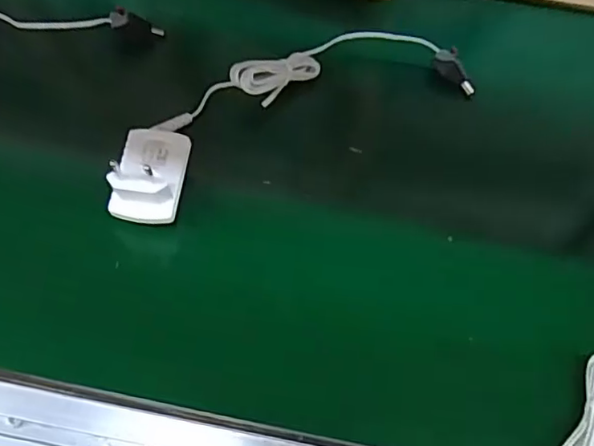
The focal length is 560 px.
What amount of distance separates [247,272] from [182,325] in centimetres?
7.3

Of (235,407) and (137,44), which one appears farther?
(235,407)

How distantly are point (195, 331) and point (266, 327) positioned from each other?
0.216ft

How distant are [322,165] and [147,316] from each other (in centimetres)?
21.1

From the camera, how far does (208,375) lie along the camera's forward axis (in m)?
0.468

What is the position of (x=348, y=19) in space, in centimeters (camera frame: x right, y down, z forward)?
(4.8, -19.0, 52.2)

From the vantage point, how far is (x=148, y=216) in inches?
12.87

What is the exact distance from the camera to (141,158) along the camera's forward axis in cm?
34.3

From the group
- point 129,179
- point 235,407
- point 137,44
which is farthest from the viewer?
point 235,407

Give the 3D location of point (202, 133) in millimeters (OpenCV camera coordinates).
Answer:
(-79, -75, 467)

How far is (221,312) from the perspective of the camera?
0.482 meters

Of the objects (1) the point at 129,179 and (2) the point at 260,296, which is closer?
(1) the point at 129,179

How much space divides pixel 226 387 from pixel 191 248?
12.2 centimetres

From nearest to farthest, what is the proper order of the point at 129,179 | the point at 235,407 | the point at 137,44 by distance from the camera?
the point at 129,179
the point at 137,44
the point at 235,407

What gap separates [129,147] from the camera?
1.136 ft

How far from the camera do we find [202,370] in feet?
1.532

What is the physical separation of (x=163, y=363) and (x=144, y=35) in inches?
10.11

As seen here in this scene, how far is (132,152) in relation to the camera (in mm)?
344

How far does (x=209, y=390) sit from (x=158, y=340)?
0.062 metres

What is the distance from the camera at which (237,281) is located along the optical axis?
491 millimetres

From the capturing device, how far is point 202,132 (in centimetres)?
46.7

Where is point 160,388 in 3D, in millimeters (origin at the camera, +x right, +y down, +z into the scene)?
(-108, 131, 443)
